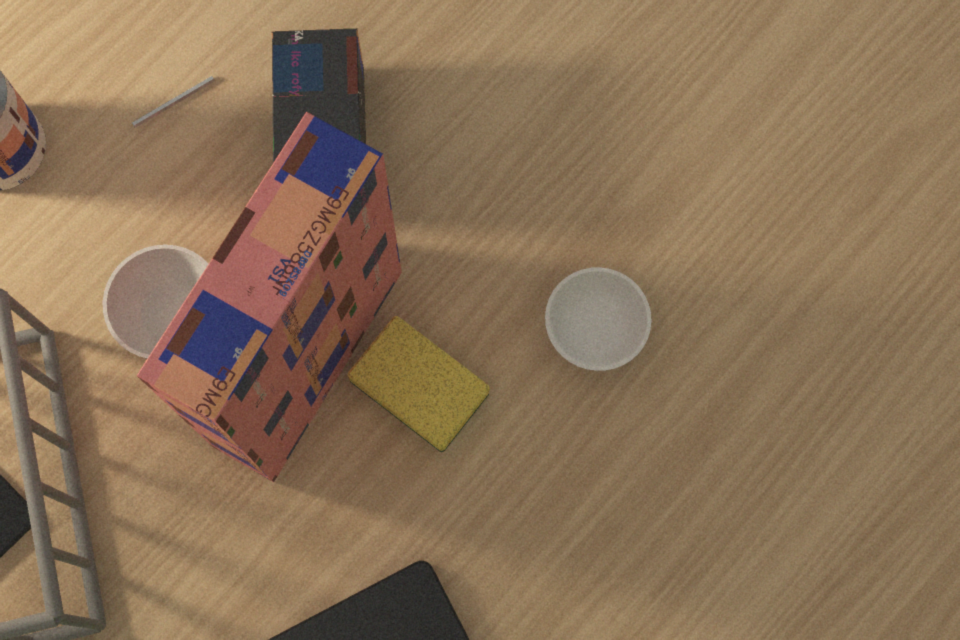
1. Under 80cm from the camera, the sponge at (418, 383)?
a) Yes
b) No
b
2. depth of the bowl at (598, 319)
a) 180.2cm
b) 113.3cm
b
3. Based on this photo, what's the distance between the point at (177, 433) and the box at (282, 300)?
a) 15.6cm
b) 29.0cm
b
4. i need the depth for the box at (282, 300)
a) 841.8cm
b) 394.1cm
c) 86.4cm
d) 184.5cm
c
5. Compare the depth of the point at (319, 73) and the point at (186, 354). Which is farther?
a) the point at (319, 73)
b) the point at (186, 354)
a
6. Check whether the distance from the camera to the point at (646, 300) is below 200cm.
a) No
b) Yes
b
